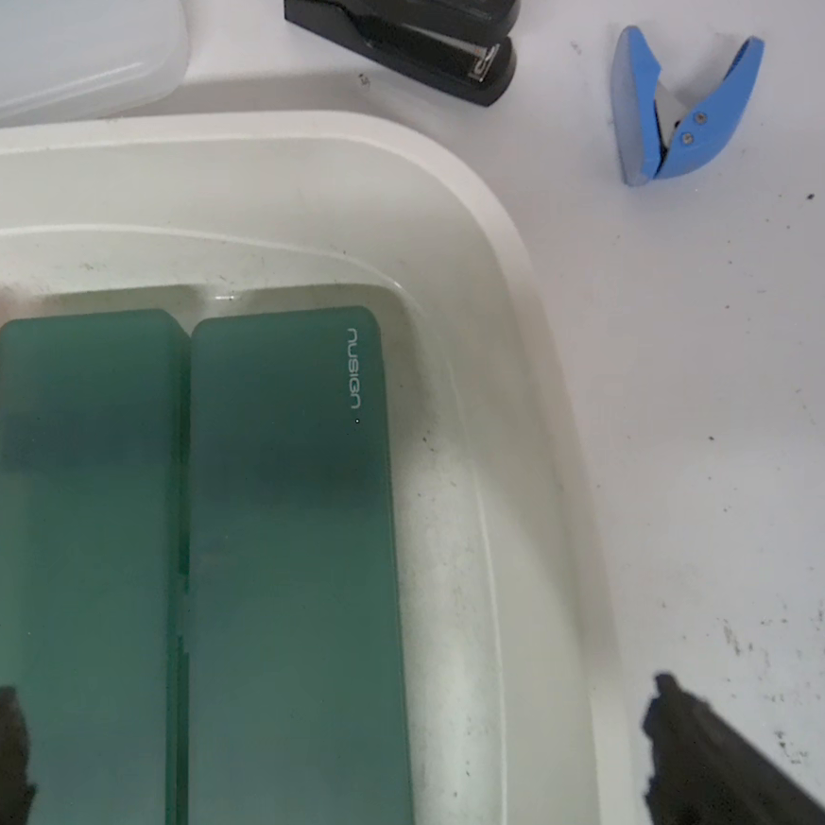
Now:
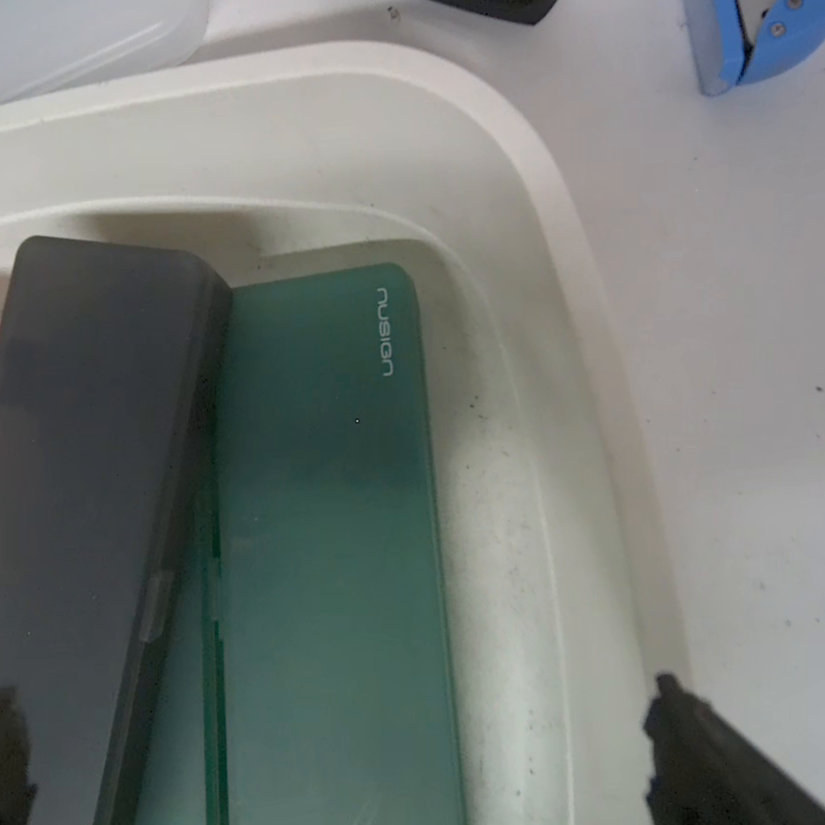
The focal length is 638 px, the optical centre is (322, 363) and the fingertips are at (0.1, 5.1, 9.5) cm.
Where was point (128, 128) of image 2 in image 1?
[127, 163]
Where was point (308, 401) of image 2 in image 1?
[278, 428]
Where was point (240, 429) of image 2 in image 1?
[208, 452]
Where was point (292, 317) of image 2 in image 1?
[262, 349]
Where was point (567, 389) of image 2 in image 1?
[524, 429]
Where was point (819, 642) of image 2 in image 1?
[708, 653]
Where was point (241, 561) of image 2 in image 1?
[206, 578]
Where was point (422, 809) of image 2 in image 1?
[375, 811]
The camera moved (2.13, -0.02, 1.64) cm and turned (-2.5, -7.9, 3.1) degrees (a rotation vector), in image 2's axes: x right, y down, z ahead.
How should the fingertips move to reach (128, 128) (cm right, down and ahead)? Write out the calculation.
Match in image 1: (127, 163)
Lens distortion: small
With the camera's turn undone = (127, 163) rotated by (2.5, 7.9, -3.1) degrees = (207, 147)
Parallax in x = 207 - 128 = 79 px
Pixels from centre = 207 - 322 = -115 px
Depth = (focal length * move right - pixels from centre * move ahead) / parallax = (638 * 2.13 - (-115) * 1.64) / 79 = (1358.94 - (-188.6)) / 79 = 1547.54 / 79 = 19.6 cm
Right of the camera ≈ -6.0 cm
Down from the camera ≈ -6.8 cm
Offset = (right, down, depth) - fingertips = (-6.0, -6.8, 19.6) - (0.1, 5.1, 9.5) = (-6.1, -11.9, 10.1) cm
Between the fingers? no
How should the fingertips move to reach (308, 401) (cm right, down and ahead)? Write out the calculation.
Match in image 1: (278, 428)
Lens distortion: small
With the camera's turn undone = (278, 428) rotated by (2.5, 7.9, -3.1) degrees = (369, 400)
Parallax in x = 369 - 308 = 61 px
Pixels from centre = 369 - 322 = 47 px
Depth = (focal length * move right - pixels from centre * move ahead) / parallax = (638 * 2.13 - 47 * 1.64) / 61 = (1358.94 - 77.08) / 61 = 1281.86 / 61 = 21.0 cm
Right of the camera ≈ -0.4 cm
Down from the camera ≈ 1.1 cm
Offset = (right, down, depth) - fingertips = (-0.4, 1.1, 21.0) - (0.1, 5.1, 9.5) = (-0.5, -4.0, 11.5) cm
Between the fingers? no
